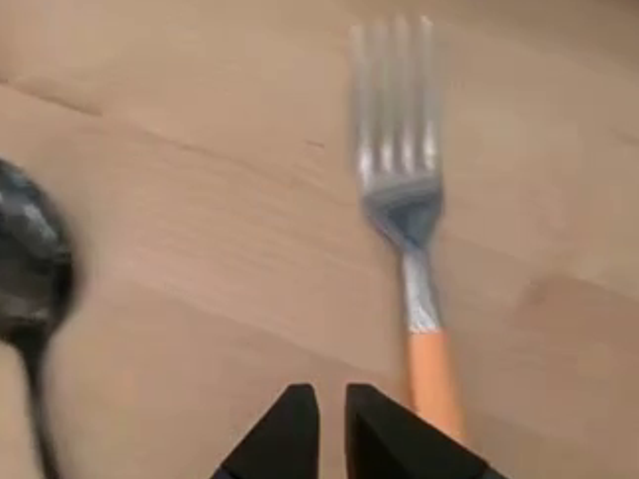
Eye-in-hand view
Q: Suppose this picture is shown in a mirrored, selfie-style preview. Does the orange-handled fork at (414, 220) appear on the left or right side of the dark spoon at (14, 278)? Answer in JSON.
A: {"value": "left"}
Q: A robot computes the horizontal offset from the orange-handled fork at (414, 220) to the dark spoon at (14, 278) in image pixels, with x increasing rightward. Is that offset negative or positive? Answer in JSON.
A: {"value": "negative"}
